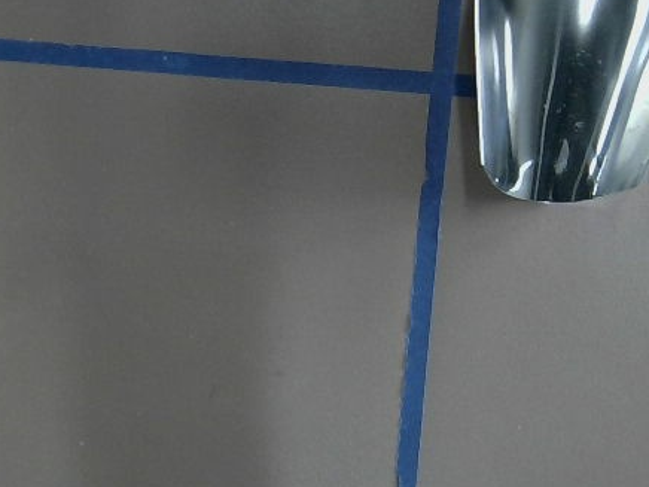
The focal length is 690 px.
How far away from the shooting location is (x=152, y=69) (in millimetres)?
314

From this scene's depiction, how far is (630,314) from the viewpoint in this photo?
0.322 metres

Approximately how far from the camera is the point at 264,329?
12.75 inches

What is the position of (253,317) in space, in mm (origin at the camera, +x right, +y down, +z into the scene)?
(-33, 35, 324)

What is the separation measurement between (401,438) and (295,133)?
15.1cm

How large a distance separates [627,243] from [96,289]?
248 mm

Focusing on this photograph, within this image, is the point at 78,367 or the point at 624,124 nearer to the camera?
the point at 624,124

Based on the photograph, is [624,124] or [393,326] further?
[393,326]

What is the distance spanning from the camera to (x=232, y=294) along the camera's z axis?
32.3cm

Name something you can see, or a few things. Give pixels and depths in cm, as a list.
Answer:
- metal scoop (597, 27): 28.6 cm

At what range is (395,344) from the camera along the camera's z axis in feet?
1.063

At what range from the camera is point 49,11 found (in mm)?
312

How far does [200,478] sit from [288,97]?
184 mm

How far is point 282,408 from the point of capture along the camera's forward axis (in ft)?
1.072

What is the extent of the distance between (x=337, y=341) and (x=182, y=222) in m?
0.091

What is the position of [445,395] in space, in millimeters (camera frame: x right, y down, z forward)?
(57, 71, 326)

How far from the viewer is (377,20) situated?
31.2cm
